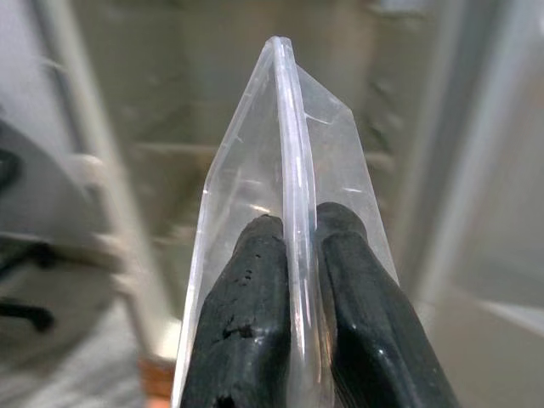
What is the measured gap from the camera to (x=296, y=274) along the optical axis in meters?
0.072

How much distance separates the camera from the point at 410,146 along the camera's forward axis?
0.446 meters

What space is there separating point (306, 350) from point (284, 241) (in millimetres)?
23

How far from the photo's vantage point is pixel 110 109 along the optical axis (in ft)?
1.390

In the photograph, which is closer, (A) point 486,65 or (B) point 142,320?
(A) point 486,65

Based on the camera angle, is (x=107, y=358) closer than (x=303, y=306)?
No

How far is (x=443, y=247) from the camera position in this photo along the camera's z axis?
1.182 ft

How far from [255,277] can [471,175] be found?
32.7 cm

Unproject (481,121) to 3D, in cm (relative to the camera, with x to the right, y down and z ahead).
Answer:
(19.2, -7.2, 30.9)

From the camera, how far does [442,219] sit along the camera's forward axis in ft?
1.204

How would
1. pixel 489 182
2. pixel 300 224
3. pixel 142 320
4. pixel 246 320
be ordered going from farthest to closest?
pixel 142 320
pixel 489 182
pixel 300 224
pixel 246 320

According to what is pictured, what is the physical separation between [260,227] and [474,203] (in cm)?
30.4

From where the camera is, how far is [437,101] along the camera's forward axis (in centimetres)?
38.6

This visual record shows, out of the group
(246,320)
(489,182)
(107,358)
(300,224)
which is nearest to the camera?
(246,320)

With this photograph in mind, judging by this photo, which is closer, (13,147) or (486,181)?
(486,181)

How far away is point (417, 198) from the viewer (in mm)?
420

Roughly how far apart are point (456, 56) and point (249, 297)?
0.389 metres

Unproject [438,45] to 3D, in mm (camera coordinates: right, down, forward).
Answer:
(195, -180, 395)

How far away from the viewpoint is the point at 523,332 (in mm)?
272

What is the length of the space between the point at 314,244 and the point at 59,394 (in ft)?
3.419

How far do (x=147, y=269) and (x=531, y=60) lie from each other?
54.8 centimetres

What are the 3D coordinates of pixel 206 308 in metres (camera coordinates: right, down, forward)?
(-0.011, 0.019, 0.062)

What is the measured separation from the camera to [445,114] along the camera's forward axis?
1.199 feet
